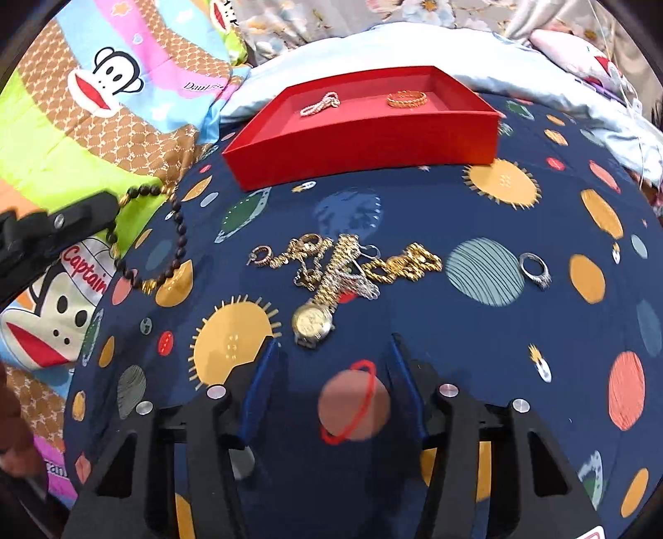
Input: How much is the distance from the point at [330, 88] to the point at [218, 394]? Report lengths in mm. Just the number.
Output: 425
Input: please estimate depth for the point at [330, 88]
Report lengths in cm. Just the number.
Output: 32.6
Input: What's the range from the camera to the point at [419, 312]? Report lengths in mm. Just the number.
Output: 131
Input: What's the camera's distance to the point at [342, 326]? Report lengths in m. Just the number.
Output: 0.138
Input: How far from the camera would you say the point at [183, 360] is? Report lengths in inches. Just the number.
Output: 5.9
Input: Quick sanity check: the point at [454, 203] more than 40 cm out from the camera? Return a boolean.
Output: false
